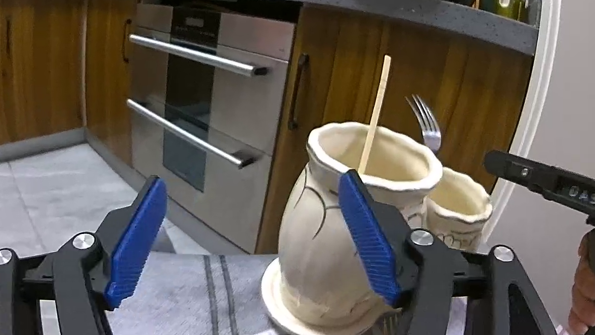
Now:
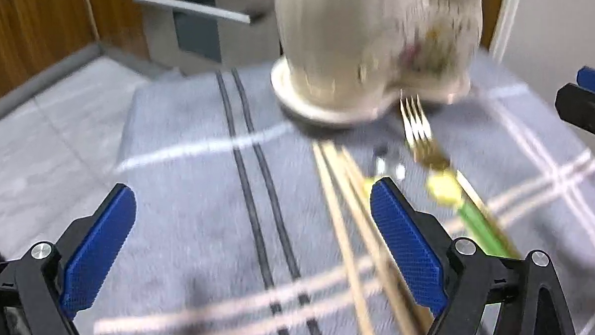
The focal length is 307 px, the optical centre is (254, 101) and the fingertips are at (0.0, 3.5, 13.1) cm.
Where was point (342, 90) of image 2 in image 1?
[329, 317]
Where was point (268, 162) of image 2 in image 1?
out of view
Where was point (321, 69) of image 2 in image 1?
[315, 302]
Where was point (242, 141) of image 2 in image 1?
out of view
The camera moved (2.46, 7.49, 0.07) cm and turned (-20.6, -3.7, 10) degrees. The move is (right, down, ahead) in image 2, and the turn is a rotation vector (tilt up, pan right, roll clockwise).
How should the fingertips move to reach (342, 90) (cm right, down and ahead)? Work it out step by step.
Match in image 1: (329, 317)
Lens distortion: too large to triangulate
Estimated depth ≈ 20.1 cm
Right of the camera = (x − centre x) × depth / focal length = (342 − 254) × 20.1 / 307 = 5.8 cm
Down from the camera = (y − centre y) × depth / focal length = (90 − 101) × 20.1 / 307 = -0.7 cm
Offset = (right, down, depth) − fingertips = (5.8, -0.7, 20.1) − (0.0, 3.5, 13.1) = (5.8, -4.2, 7.0) cm
Between the fingers? no
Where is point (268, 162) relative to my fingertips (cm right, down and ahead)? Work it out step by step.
Match in image 1: out of view, so can't triangulate
Estimated depth ≈ 20.3 cm
Right of the camera = (x − centre x) × depth / focal length = (268 − 254) × 20.3 / 307 = 0.9 cm
Down from the camera = (y − centre y) × depth / focal length = (162 − 101) × 20.3 / 307 = 4.0 cm
Offset = (right, down, depth) − fingertips = (0.9, 4.0, 20.3) − (0.0, 3.5, 13.1) = (0.9, 0.5, 7.2) cm
Between the fingers? no
